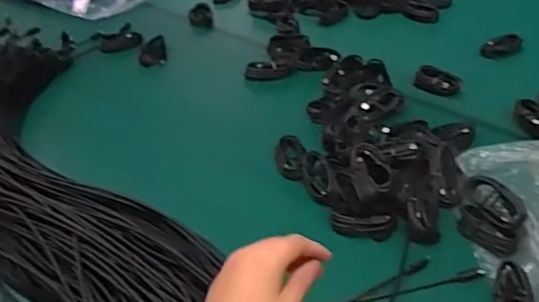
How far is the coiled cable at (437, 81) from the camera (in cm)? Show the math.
Opposite edges: (415, 73), (460, 90)
Physical size ≈ 7.6 cm
Size in the image = √((460 − 415)² + (90 − 73)²) = 48 px
Focal length ≈ 580 px
Distance = focal length × physical size ÷ size in the image = 580 × 7.6 ÷ 48 = 91.8 cm
